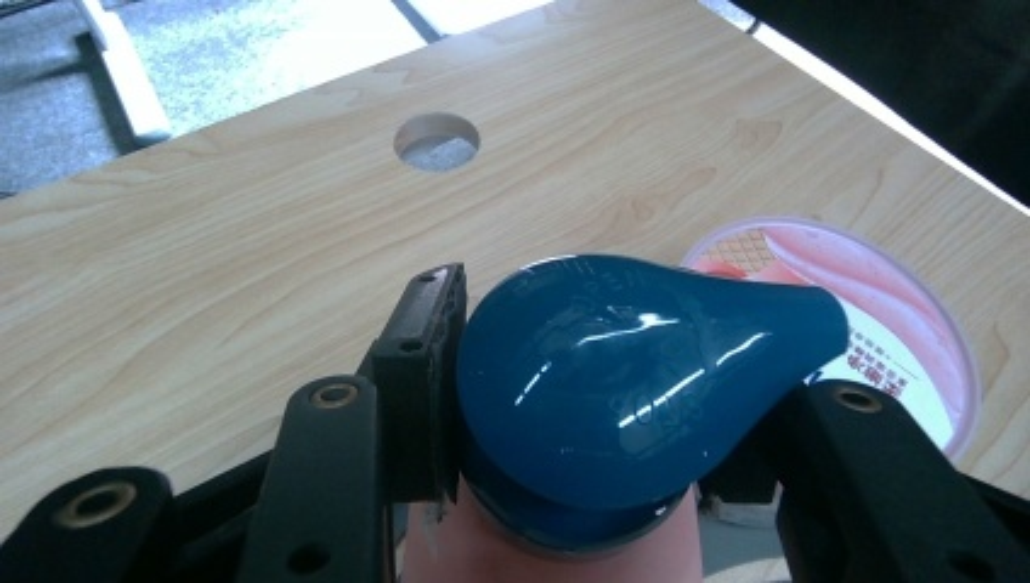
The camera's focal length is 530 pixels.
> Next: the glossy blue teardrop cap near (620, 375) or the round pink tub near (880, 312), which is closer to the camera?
Comparing the glossy blue teardrop cap near (620, 375) with the round pink tub near (880, 312), the nearer to the camera is the glossy blue teardrop cap.
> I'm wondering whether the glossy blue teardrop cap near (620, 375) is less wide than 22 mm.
Nope
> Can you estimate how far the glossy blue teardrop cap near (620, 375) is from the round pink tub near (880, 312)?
The vector from the round pink tub near (880, 312) to the glossy blue teardrop cap near (620, 375) has a length of 145 mm.
